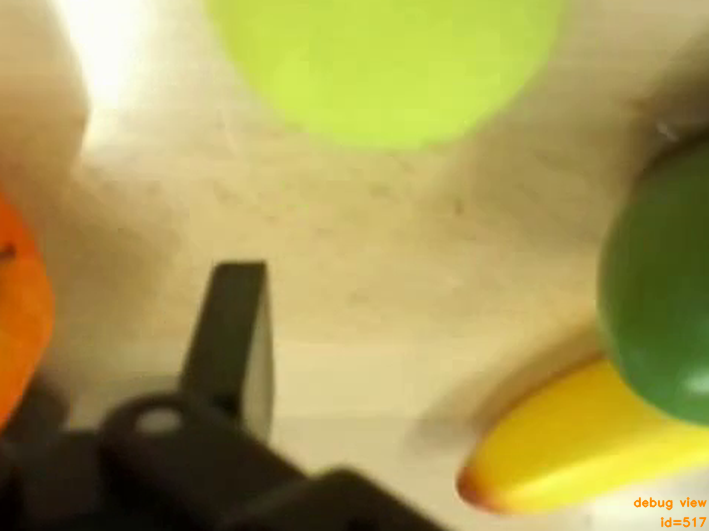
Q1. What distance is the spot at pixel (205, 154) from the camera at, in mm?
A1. approximately 240mm

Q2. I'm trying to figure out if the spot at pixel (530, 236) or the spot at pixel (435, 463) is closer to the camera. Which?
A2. the spot at pixel (530, 236)

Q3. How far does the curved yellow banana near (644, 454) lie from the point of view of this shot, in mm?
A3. approximately 287mm

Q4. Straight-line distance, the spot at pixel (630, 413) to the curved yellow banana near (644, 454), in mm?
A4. approximately 12mm

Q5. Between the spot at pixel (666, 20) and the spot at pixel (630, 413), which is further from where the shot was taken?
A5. the spot at pixel (630, 413)

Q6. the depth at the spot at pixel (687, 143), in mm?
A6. approximately 242mm

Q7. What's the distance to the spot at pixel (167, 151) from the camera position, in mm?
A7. approximately 239mm

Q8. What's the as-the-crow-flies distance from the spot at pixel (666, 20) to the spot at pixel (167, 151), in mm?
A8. approximately 108mm

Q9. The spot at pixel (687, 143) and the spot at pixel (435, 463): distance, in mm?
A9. approximately 142mm

